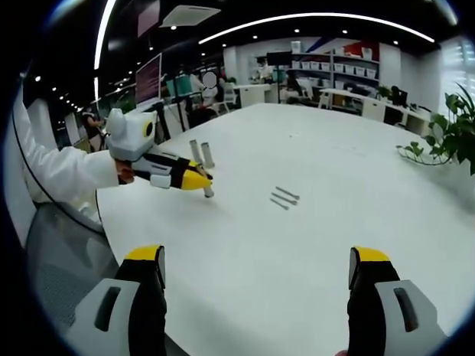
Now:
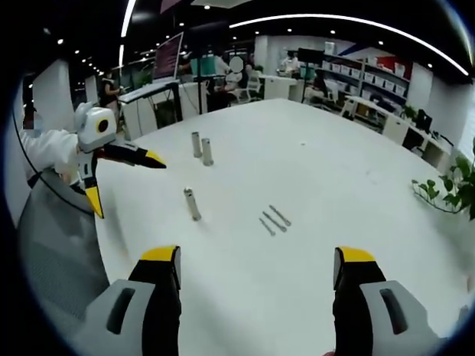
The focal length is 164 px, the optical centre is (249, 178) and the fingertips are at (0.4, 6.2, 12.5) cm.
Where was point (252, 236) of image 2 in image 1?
[267, 213]
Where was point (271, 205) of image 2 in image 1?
[278, 186]
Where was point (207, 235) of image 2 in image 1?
[226, 218]
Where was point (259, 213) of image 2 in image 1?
[269, 194]
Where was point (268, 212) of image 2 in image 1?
[276, 192]
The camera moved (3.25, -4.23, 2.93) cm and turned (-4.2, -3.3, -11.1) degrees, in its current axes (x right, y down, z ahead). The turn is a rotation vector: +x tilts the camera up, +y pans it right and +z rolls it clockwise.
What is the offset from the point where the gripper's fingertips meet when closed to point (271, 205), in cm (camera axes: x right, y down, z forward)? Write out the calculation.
Match in image 1: (278, 186)
Lens distortion: small
Corrected for the turn = (278, 186) rotated by (4.2, 3.3, 11.1) degrees = (287, 180)
Parallax in y = 180 - 205 = -25 px
Pixels from centre = 180 - 178 = 2 px
Depth = (focal length * move down - pixels from centre * move ahead) / parallax = (164 * (-4.23) - 2 * 2.93) / (-25) = (-693.72 - 5.86) / (-25) = -699.58 / (-25) = 28.0 cm
Right of the camera ~ 3.9 cm
Down from the camera ~ 4.8 cm
From the fingertips = (right, down, depth) - fingertips = (3.9, 4.8, 28.0) - (0.4, 6.2, 12.5) = (3.5, -1.4, 15.5) cm
If I closed now, would that point be between the fingertips? no
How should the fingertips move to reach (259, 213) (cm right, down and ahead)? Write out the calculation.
Match in image 1: (269, 194)
Lens distortion: small
Corrected for the turn = (269, 194) rotated by (4.2, 3.3, 11.1) degrees = (276, 187)
Parallax in y = 187 - 213 = -26 px
Pixels from centre = 187 - 178 = 9 px
Depth = (focal length * move down - pixels from centre * move ahead) / parallax = (164 * (-4.23) - 9 * 2.93) / (-26) = (-693.72 - 26.37) / (-26) = -720.09 / (-26) = 27.7 cm
Right of the camera ~ 1.8 cm
Down from the camera ~ 6.1 cm
From the fingertips = (right, down, depth) - fingertips = (1.8, 6.1, 27.7) - (0.4, 6.2, 12.5) = (1.4, -0.1, 15.2) cm
If I closed now, would that point be between the fingertips? no
